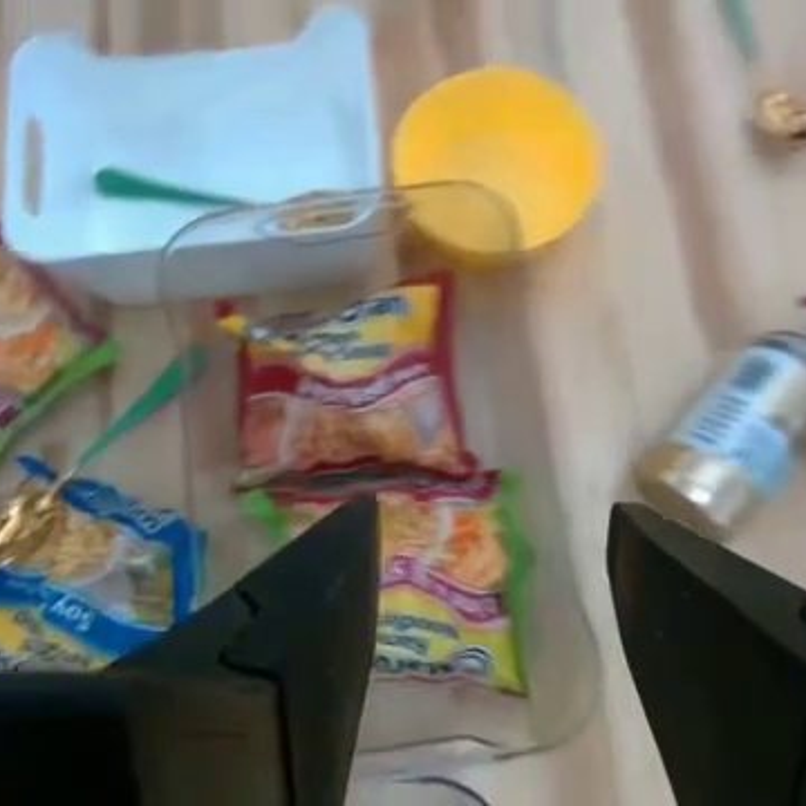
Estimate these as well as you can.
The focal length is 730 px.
[request] If a curtain were drawn across the photo starting from the right edge, would the green handle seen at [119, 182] be hidden before the centre is?
[reply] No
[request] If objects are stored in an array ordered by image column, with index 0 at the left, which gets the last index: the green handle or the red-and-yellow ramen packet seen at [348, 388]?
[reply] The red-and-yellow ramen packet
[request] With image rows numbered from the top starting at zero, is the row number of the green handle smaller than that of the red-and-yellow ramen packet seen at [348, 388]?
[reply] Yes
